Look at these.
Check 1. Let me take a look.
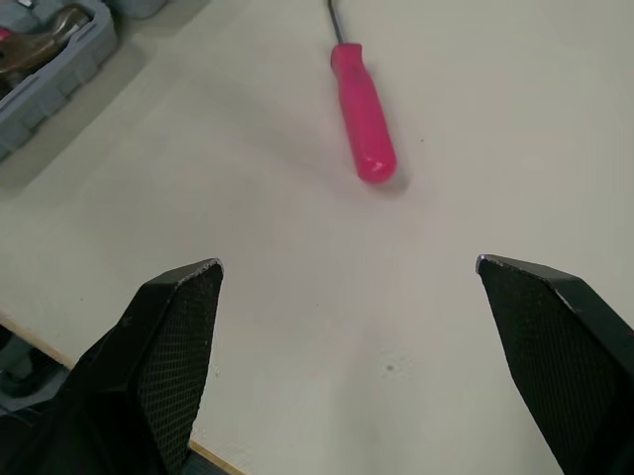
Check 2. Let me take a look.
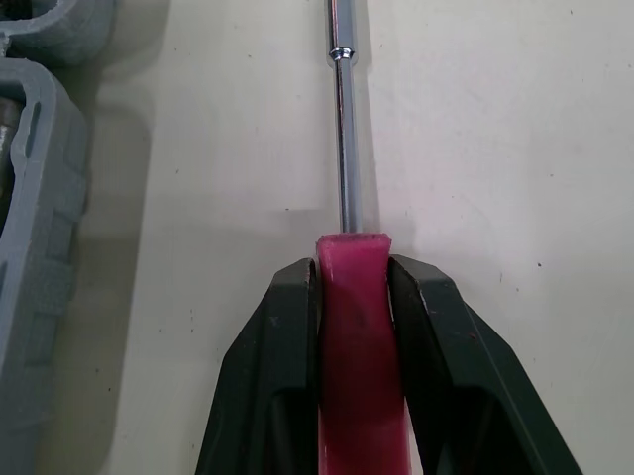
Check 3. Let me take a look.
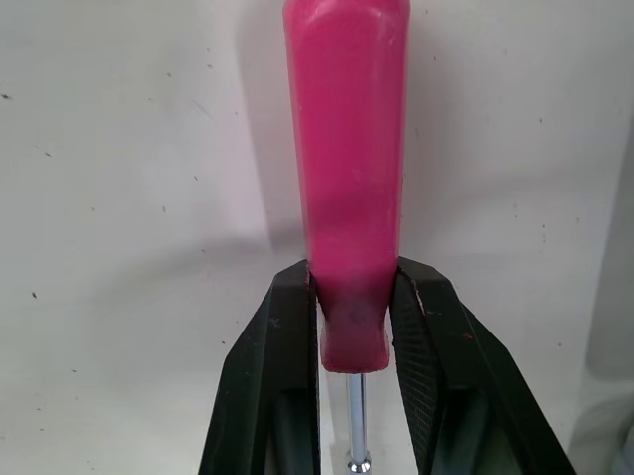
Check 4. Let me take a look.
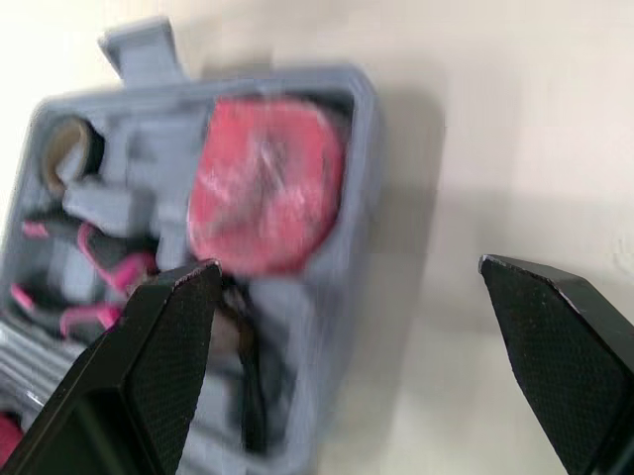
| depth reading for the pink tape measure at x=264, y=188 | 12.3 cm |
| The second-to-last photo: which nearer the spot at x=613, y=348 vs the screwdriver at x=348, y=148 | The screwdriver at x=348, y=148 |
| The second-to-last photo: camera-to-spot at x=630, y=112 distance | 9.2 cm |
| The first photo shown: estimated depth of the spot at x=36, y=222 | 18.5 cm |
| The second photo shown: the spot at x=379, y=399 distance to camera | 8.2 cm |
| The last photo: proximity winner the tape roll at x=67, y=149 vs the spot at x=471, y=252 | The spot at x=471, y=252 |
